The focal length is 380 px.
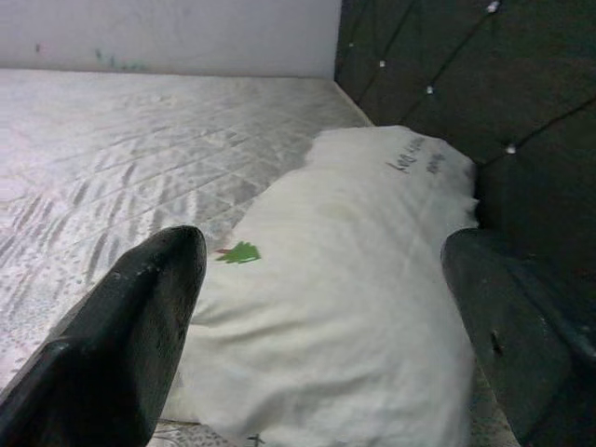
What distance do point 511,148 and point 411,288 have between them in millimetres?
378

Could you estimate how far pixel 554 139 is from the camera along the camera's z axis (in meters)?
0.529

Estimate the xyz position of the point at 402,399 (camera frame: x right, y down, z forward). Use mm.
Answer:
(83, 145, 313)

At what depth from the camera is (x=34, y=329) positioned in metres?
0.462

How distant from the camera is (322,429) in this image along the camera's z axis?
1.065 feet

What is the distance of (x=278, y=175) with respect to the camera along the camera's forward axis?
2.669 ft

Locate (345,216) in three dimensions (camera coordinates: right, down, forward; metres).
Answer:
(0.049, -0.007, 0.431)

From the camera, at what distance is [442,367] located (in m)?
0.322

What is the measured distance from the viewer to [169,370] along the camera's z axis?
0.080m

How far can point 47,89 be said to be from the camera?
1.095 m

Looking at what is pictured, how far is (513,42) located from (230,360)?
2.012ft

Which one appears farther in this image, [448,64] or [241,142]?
[241,142]

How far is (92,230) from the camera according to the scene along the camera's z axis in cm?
61.9

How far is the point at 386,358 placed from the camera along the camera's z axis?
32.5cm

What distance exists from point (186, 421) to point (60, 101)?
1.007 meters

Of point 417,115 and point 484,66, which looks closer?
point 484,66

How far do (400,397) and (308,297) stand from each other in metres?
0.114

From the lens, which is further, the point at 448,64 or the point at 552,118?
the point at 448,64

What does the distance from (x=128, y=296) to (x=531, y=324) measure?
0.068m

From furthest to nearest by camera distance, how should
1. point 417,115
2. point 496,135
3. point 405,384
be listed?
1. point 417,115
2. point 496,135
3. point 405,384

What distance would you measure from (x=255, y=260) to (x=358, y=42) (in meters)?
0.980

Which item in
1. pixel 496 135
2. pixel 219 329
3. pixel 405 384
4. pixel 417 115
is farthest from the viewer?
pixel 417 115

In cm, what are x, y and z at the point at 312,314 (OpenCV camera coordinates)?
(1.0, 8.4, 34.8)
